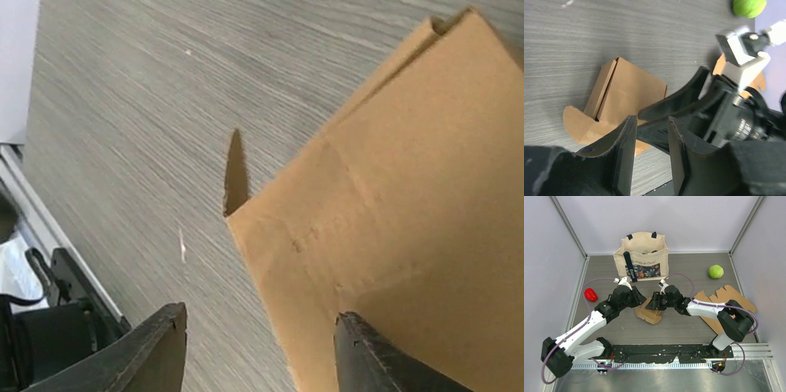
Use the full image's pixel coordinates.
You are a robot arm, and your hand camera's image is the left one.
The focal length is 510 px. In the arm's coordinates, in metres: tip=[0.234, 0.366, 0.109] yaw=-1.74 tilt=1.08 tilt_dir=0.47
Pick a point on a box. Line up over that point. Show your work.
Box: at (461, 233)
Going straight down, the gripper lands at: (303, 310)
Offset right in the image ≈ 0.047 m
Offset up in the image ≈ 0.026 m
Image right, in the arm's axes = (cos(yaw), sin(yaw)) = (cos(-1.74), sin(-1.74)) = (-0.168, -0.986)
Image up, in the arm's axes = (-sin(yaw), cos(yaw)) = (0.986, -0.168)
Move = offset right × image right + offset up × image up = 0.047 × (-0.168, -0.986) + 0.026 × (0.986, -0.168) = (0.018, -0.051) m
Target = tip + move = (0.234, 0.366) + (0.018, -0.051) = (0.252, 0.315) m
Distance to move = √(0.018² + (-0.051)²) = 0.054 m
Lined up already (within 0.02 m)? 0.054 ≥ 0.02, so no
